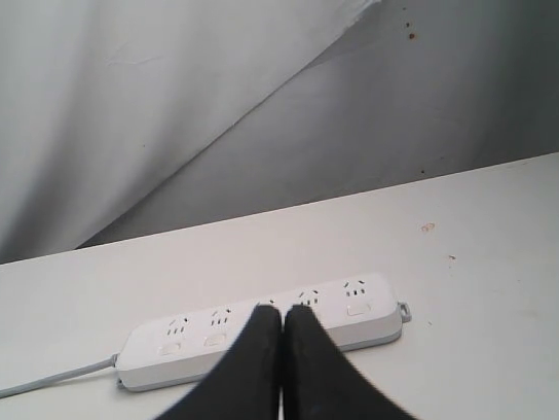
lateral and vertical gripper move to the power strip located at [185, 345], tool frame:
76 mm to the left; 173 mm down
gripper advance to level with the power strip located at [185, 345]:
272 mm
